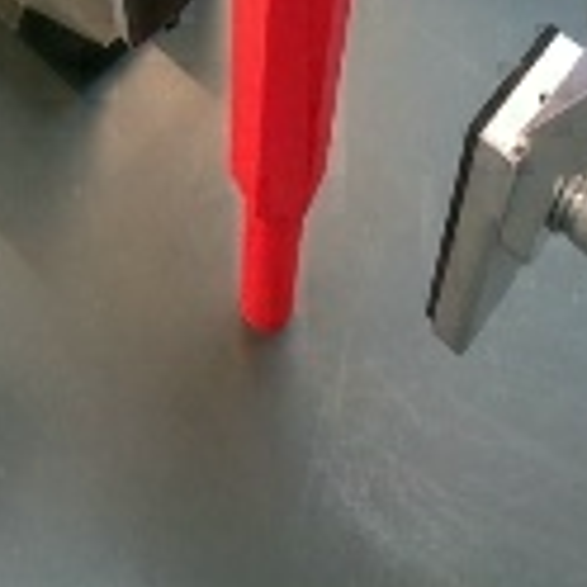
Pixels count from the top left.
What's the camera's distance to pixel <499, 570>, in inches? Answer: 7.3
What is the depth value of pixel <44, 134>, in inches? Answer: 8.9
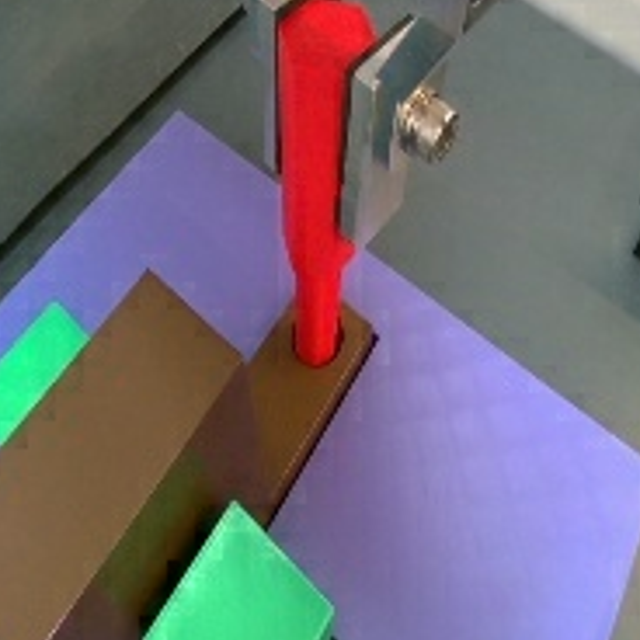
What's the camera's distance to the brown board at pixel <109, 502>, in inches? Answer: 4.0
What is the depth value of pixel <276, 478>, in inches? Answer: 7.0
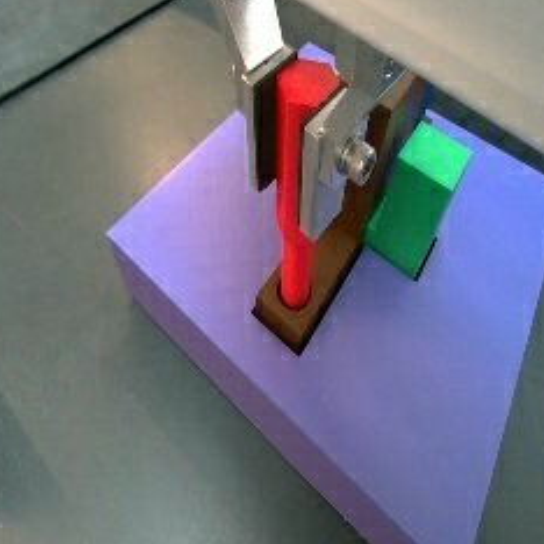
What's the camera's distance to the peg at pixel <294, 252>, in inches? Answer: 7.0
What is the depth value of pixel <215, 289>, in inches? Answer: 8.3
